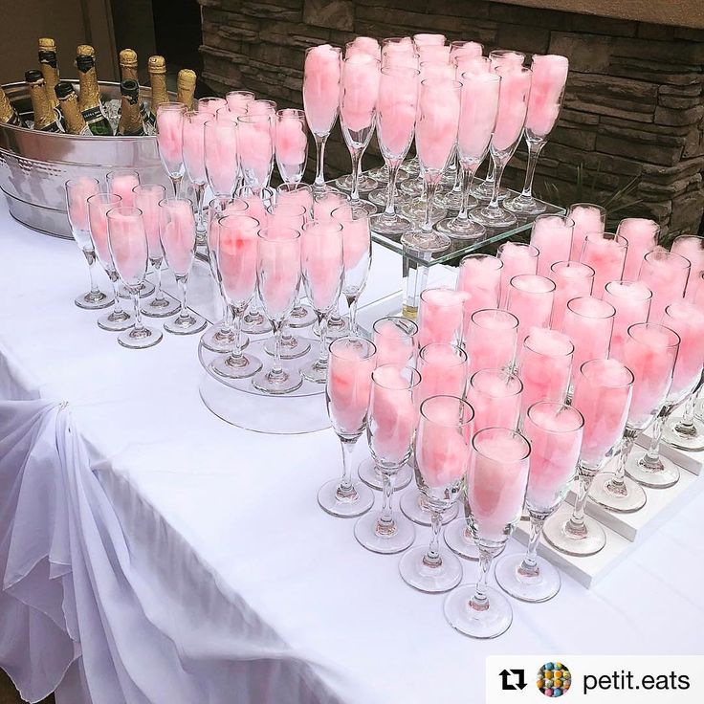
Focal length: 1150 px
Going straight from the pink drink at <497, 481> to the round glass tray at <262, 403> covers 44 centimeters.
Along its longest axis, the pink drink at <497, 481> measures 10 centimeters.
Physically, the champagne flute at <439, 488> is about 18 centimeters in length.
The length of the glass base at <527, 583> is about 7 centimeters.
End to end, the pink cotton candy in glass at <321, 87> spans about 12 centimeters.
From the image, the width of the pink drink at <497, 481> is estimated at 5 centimeters.
In camera coordinates, the pink drink at <497, 481> has a depth of 100 centimeters.
